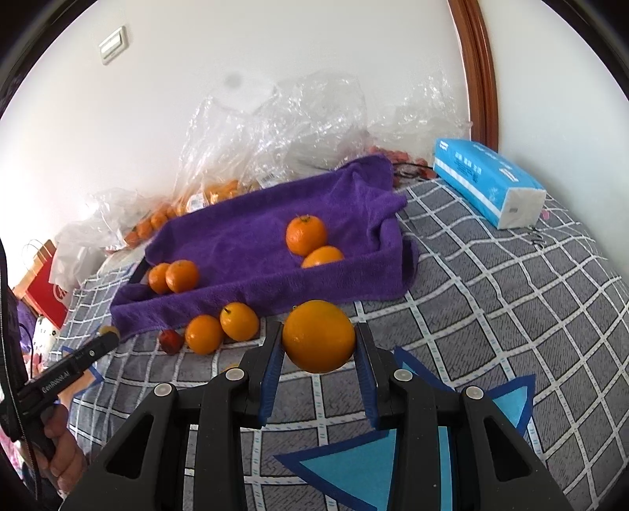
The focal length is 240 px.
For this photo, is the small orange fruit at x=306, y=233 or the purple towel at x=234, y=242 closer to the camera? That would be the small orange fruit.
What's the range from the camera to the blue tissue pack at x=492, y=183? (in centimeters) It's about 20.1 centimeters away.
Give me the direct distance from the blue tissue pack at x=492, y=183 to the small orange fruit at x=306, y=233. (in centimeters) approx 21.0 centimeters
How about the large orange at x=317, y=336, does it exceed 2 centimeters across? yes
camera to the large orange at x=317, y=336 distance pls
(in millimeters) It's 97 millimeters away.
